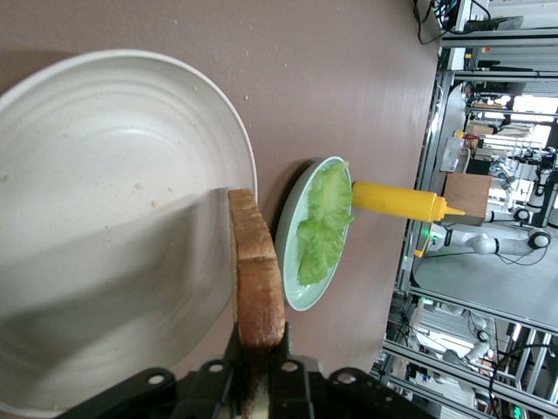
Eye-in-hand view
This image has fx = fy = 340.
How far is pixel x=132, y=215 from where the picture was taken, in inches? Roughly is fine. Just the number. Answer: 8
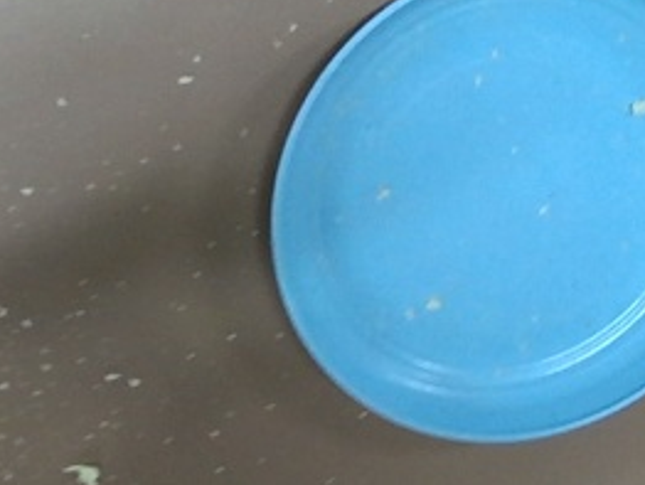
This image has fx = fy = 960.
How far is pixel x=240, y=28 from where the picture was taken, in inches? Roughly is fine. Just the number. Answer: 14
